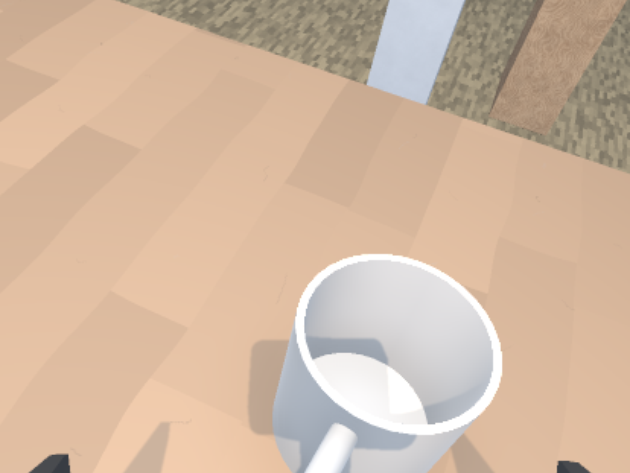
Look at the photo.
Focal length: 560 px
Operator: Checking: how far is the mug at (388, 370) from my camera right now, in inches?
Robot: Around 10.8 in.
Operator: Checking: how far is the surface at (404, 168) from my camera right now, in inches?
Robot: Around 15.3 in.
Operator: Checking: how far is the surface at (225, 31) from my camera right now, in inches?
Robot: Around 88.9 in.
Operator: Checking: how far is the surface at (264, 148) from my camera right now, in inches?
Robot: Around 14.9 in.
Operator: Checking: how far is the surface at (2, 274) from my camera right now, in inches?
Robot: Around 11.0 in.
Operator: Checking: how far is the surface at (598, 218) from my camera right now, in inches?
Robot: Around 15.2 in.
